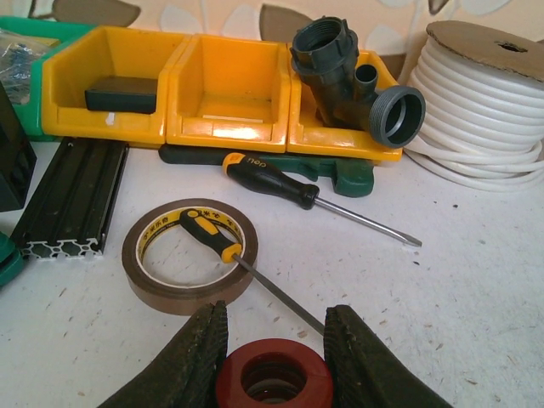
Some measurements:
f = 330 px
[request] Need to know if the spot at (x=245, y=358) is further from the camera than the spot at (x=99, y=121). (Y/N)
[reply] N.
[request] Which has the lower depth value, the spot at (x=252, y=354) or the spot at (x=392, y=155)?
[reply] The spot at (x=252, y=354).
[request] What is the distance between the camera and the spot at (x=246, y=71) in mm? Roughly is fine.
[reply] 442 mm.
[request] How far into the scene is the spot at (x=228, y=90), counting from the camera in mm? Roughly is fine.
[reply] 460 mm.
